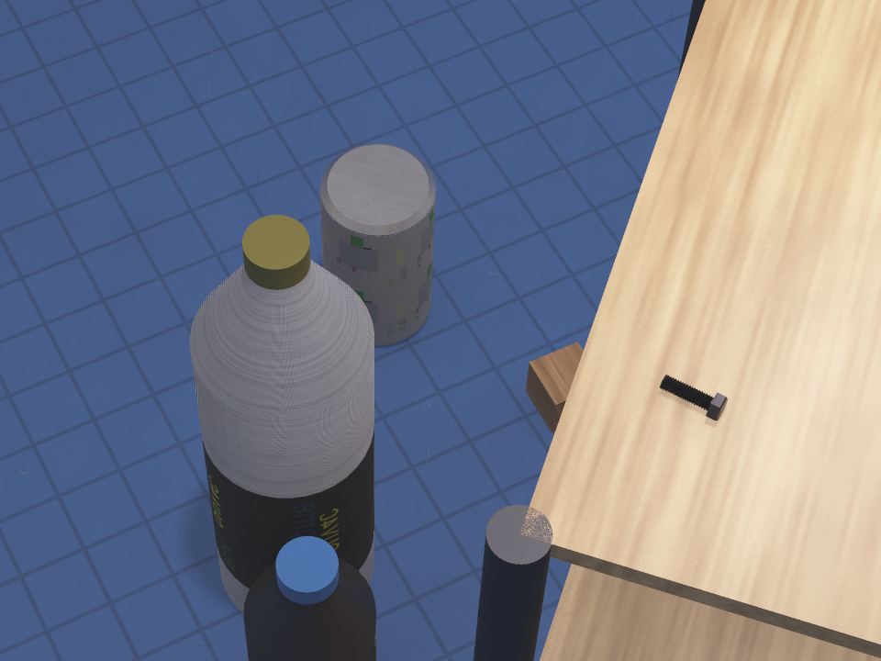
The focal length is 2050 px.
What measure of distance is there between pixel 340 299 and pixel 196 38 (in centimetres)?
48.3

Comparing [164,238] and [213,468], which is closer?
[213,468]

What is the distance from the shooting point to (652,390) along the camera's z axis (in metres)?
0.623

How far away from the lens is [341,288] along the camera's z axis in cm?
96.5

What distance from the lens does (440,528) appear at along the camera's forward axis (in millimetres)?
1187

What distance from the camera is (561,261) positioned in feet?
4.243

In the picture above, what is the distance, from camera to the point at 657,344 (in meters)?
0.632

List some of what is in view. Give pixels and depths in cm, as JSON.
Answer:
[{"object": "can", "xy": [381, 234], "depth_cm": 115.4}]

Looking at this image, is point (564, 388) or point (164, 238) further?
point (164, 238)

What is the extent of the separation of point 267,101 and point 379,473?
29.1cm

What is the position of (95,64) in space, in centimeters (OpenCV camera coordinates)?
(-23.0, -17.7, 137.1)

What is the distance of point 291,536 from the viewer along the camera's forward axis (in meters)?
1.053

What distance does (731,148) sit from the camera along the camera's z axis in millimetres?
675

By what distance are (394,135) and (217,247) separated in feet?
0.471

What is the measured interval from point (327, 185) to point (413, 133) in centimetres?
19.1

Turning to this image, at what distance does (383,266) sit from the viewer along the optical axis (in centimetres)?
118.0

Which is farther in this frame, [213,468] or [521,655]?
[213,468]

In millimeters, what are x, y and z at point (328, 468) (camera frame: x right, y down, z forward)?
(-55, 68, 1006)
